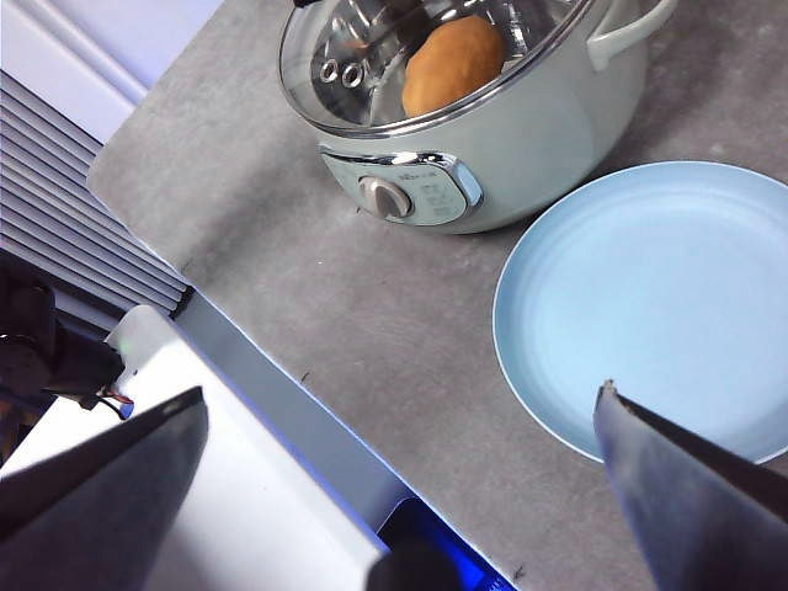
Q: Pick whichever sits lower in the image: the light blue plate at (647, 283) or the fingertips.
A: The fingertips are lower in the image.
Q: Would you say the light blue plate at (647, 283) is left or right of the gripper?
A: Right.
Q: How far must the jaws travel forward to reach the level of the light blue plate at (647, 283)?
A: It's 8.6 inches.
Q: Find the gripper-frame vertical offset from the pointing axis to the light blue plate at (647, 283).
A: The gripper should go 2.0 inches down.
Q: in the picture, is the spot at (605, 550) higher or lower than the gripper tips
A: In the picture, the spot at (605, 550) appears lower than the gripper tips.
